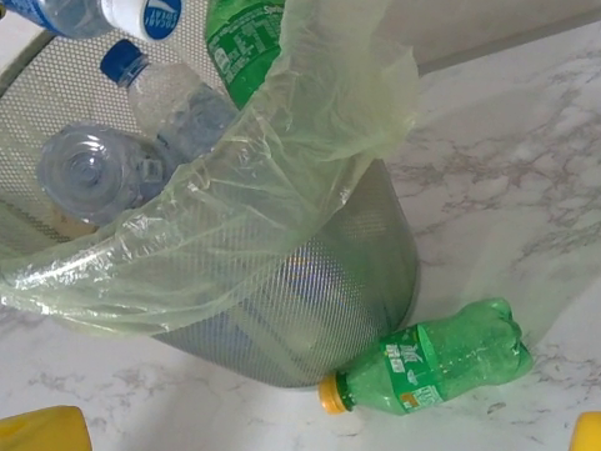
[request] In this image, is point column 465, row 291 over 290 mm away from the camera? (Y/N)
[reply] Y.
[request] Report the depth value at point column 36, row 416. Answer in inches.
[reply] 3.4 in.
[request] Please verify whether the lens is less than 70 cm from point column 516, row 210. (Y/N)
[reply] Y.
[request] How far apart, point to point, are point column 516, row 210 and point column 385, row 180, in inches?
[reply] 6.1 in.
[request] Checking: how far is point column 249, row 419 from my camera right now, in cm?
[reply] 44.7 cm.
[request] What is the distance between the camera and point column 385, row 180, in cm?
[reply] 36.2 cm.
